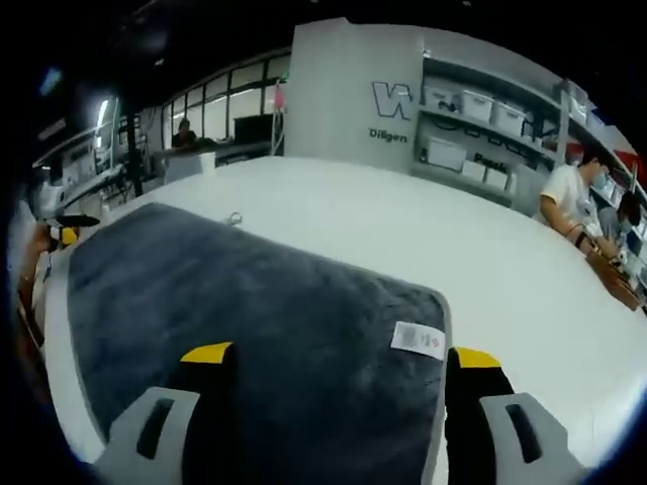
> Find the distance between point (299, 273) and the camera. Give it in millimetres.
242 mm
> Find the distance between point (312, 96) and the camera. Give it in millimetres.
2215 mm
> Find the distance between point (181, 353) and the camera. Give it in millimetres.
132 mm
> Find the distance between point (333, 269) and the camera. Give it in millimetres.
252 mm
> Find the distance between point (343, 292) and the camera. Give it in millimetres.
220 mm
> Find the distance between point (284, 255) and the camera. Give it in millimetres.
271 mm
